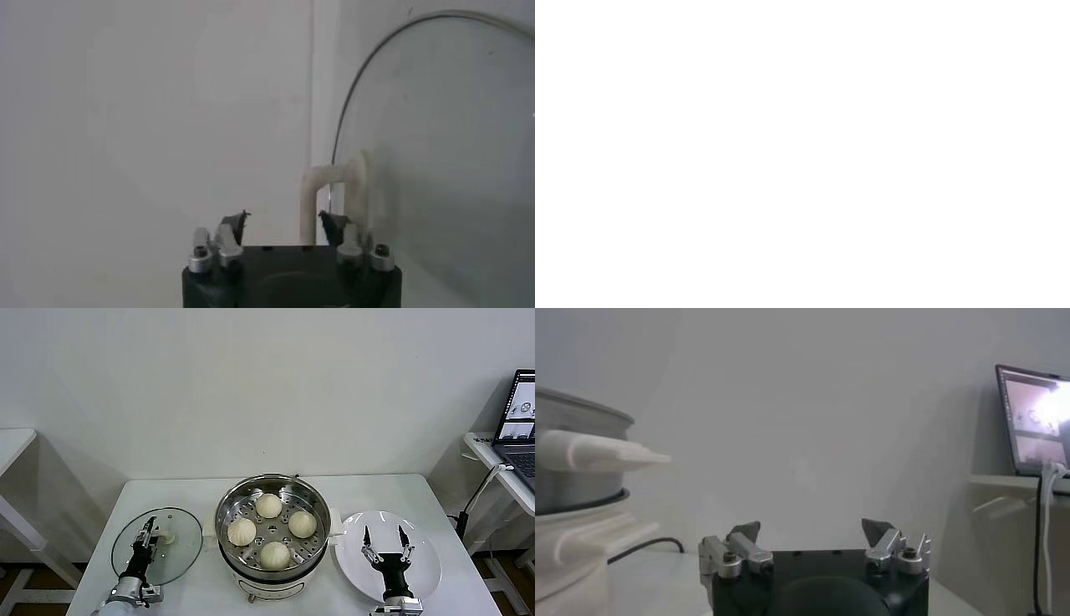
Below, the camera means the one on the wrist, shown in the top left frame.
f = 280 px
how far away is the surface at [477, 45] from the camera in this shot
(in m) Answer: 0.135 m
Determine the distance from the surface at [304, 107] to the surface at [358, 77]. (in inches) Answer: 8.5 in
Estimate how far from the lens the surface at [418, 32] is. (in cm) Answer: 18.2 cm
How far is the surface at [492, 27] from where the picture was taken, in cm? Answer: 12.8 cm
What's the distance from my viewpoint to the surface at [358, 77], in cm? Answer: 27.6 cm
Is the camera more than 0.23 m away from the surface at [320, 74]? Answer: Yes
